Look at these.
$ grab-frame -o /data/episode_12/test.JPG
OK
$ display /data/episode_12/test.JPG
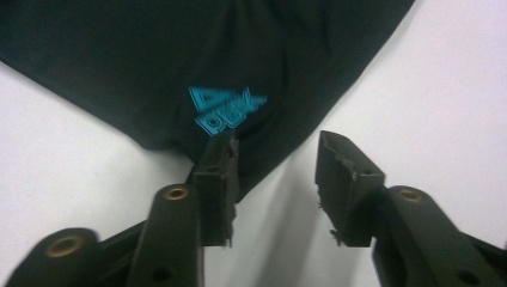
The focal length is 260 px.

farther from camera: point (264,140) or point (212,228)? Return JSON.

{"value": "point (264,140)"}

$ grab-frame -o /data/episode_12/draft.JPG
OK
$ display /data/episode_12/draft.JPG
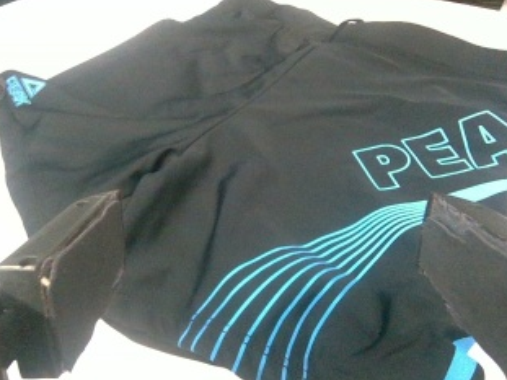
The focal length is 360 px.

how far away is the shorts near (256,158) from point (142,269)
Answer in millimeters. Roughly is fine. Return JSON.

{"value_mm": 104}

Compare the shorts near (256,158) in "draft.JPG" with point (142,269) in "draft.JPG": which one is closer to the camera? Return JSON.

{"value": "point (142,269) in \"draft.JPG\""}

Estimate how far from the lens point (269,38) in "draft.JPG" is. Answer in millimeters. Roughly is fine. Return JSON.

{"value_mm": 345}

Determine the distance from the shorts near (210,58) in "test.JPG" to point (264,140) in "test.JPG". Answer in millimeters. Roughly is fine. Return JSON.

{"value_mm": 57}

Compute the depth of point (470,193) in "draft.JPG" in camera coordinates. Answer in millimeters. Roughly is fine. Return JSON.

{"value_mm": 215}

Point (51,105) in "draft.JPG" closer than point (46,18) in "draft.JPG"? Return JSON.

{"value": true}

